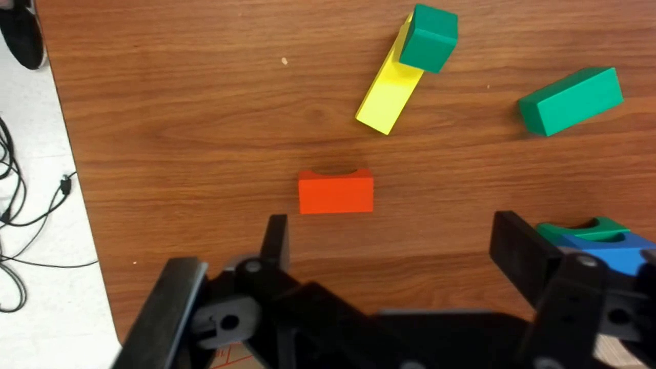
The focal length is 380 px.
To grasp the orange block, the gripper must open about 3.2 centimetres.
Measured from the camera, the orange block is 31.2 centimetres away.
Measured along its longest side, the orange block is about 6.1 centimetres.
